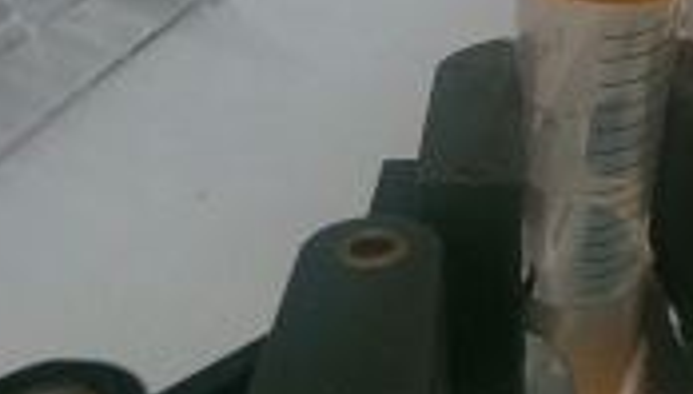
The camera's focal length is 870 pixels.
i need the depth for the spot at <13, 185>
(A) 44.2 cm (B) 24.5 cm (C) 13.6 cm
(B) 24.5 cm
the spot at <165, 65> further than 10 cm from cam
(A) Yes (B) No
(A) Yes
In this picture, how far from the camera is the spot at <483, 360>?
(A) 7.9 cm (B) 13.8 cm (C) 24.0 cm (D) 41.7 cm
(A) 7.9 cm
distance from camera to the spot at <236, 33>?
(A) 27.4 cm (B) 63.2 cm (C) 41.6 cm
(A) 27.4 cm
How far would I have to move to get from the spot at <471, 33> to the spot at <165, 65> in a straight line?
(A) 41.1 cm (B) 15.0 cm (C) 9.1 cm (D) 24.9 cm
(C) 9.1 cm
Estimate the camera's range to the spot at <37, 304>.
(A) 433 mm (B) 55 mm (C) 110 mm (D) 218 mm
(D) 218 mm
